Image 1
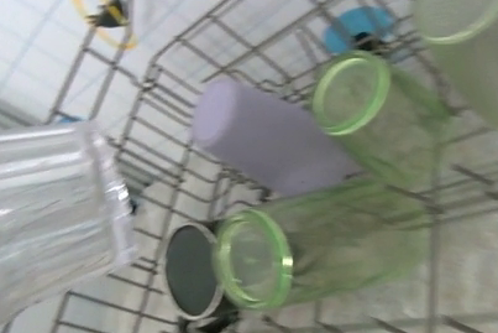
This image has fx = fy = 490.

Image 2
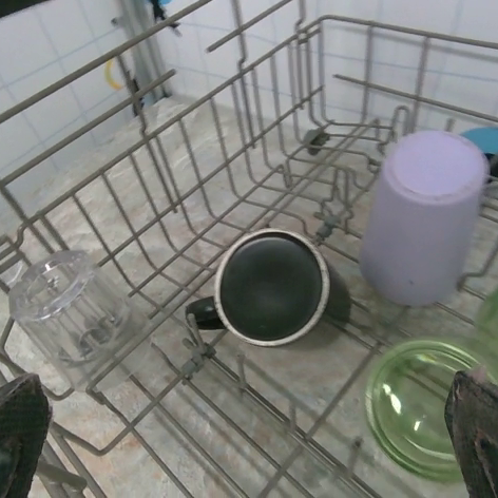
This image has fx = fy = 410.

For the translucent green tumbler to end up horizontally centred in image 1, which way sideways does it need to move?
Left.

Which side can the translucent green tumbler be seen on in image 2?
Right.

